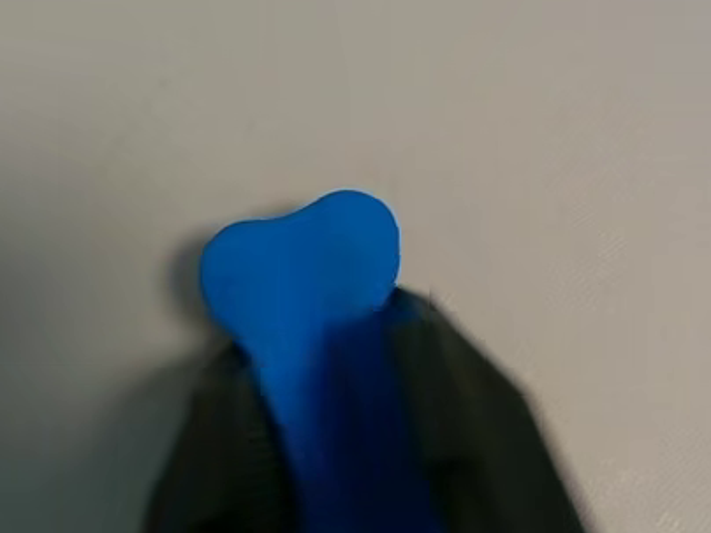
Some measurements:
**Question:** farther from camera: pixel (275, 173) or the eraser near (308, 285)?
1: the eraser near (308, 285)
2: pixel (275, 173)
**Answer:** 2

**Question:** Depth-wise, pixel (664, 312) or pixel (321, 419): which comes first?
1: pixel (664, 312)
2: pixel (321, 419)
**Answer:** 2

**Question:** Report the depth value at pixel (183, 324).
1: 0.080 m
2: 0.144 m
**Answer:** 2

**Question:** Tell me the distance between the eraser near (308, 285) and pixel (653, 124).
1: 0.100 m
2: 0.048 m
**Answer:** 1

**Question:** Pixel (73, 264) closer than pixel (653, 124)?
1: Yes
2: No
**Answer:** 1

